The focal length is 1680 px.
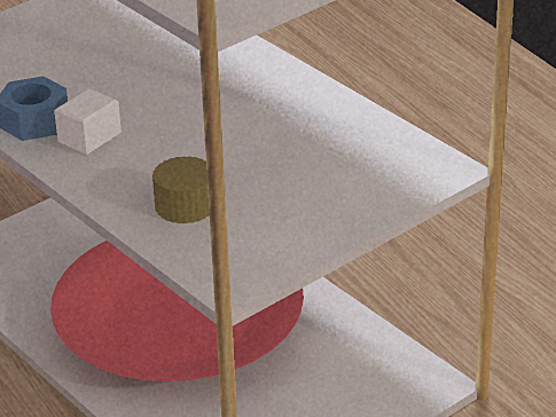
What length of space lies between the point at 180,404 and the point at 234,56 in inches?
9.08

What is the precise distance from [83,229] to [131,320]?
0.120 m

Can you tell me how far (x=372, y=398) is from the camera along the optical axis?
1083 millimetres

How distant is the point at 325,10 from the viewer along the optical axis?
1.516 meters

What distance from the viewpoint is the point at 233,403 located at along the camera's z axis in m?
0.917

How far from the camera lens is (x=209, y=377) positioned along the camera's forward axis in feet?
3.617

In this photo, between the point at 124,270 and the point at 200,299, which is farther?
the point at 124,270

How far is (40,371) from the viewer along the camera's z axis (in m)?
1.118

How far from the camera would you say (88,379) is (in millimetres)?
1104

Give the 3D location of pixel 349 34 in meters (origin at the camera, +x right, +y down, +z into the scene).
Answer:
(0.062, -0.152, 1.480)

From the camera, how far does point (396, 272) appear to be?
1202 mm

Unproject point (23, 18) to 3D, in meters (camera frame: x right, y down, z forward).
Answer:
(-0.175, -0.131, 1.157)

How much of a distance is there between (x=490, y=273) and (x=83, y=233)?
343 millimetres

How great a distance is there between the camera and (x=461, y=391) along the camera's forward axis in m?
1.086

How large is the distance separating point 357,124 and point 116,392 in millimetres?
237
